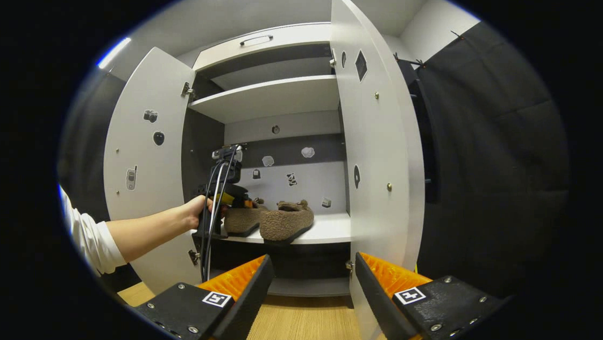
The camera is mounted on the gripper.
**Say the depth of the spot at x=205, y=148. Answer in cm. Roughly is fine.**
It's 55 cm away.

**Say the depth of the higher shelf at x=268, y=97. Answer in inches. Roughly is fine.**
About 20 in.

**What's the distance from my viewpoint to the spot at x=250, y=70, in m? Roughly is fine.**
About 0.52 m.

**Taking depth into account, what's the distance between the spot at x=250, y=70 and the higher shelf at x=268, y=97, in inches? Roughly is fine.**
roughly 7 in

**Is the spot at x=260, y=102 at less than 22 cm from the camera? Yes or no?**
no

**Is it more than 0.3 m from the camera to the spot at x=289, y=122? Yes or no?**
yes

